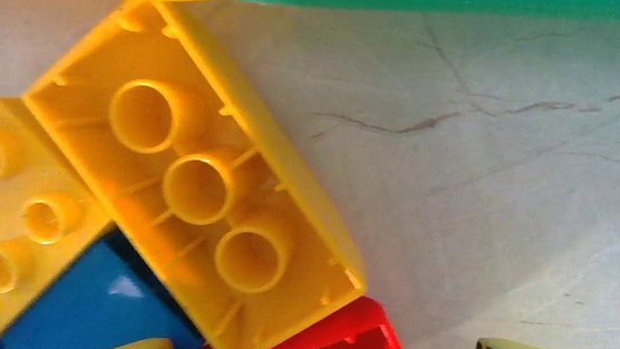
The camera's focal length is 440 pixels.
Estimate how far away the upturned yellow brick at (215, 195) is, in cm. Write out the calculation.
Physical span ≈ 6.4 cm
Opposite edges: (91, 32), (312, 323)
Span in the image = sqrt((312 - 91)^2 + (323 - 32)^2) = 365 px
Depth = focal length * physical span / span in the image = 440 * 6.4 / 365 = 7.7 cm
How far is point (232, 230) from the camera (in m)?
0.080
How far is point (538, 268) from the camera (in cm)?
9.6
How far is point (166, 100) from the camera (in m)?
0.082
